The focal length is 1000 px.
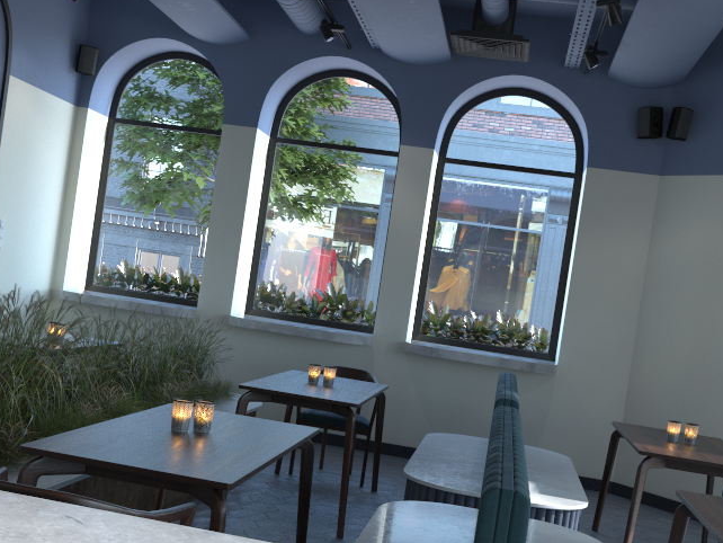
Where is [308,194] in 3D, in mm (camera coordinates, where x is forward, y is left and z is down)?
(9342, 501, -718)

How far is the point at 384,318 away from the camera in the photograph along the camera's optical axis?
28.5 feet

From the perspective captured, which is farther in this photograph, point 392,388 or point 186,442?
point 392,388

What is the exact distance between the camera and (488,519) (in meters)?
2.50

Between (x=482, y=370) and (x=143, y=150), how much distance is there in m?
3.86

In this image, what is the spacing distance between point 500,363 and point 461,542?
14.3ft

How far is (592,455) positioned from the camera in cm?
839

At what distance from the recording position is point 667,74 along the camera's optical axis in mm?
7939

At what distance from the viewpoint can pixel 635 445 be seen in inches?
218

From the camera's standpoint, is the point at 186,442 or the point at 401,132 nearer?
the point at 186,442

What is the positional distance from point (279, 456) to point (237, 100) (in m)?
5.82

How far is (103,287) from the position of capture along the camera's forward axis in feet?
31.4

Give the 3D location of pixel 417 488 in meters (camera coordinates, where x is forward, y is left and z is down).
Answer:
(5.26, -0.29, 1.15)

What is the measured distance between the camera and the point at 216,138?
949cm

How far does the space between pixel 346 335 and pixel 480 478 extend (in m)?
3.09

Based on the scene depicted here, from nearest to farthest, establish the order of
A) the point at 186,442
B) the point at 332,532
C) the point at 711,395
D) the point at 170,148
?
the point at 186,442, the point at 332,532, the point at 711,395, the point at 170,148

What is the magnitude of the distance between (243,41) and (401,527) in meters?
5.91

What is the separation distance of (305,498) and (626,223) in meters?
4.95

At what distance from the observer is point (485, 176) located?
911 cm

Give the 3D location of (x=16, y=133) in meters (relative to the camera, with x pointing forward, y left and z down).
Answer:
(8.15, 2.83, -1.13)

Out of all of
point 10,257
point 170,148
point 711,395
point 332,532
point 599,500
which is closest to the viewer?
point 332,532

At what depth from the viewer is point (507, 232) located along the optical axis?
29.7 feet
